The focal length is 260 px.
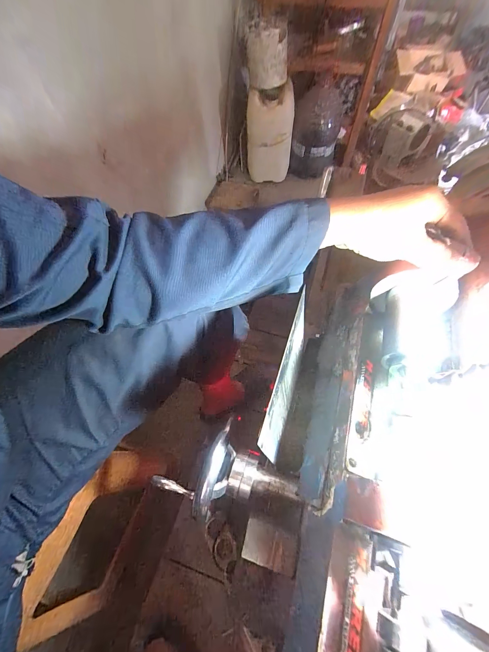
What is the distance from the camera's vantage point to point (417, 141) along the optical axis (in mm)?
459

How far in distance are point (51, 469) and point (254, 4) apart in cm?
223.1

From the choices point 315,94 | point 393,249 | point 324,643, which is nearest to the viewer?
point 324,643

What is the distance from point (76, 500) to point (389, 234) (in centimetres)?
61.4

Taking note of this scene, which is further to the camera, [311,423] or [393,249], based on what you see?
[311,423]

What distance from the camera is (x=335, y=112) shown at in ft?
5.009

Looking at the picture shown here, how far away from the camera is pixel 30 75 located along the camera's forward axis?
0.623m

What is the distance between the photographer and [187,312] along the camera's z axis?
11.48 inches

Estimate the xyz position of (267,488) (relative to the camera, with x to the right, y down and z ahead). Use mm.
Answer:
(29, 205, 334)

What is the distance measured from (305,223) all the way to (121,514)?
3.386ft

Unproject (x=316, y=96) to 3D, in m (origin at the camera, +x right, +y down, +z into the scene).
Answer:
(0.379, -1.207, 1.391)

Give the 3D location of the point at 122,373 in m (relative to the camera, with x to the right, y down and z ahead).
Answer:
(-0.151, 0.058, 0.327)

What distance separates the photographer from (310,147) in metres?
1.538

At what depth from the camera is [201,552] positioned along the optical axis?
26.40 inches

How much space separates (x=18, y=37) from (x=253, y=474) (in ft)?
3.110

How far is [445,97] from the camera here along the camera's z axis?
1884mm

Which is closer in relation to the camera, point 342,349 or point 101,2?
point 342,349

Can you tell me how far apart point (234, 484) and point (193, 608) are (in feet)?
1.672

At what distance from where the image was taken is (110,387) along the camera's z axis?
327mm

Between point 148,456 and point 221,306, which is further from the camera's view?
point 148,456

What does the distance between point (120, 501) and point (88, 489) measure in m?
0.514

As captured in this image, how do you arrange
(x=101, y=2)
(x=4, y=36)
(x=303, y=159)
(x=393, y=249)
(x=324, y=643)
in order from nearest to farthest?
(x=324, y=643), (x=393, y=249), (x=4, y=36), (x=101, y=2), (x=303, y=159)

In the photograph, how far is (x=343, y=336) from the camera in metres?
0.344
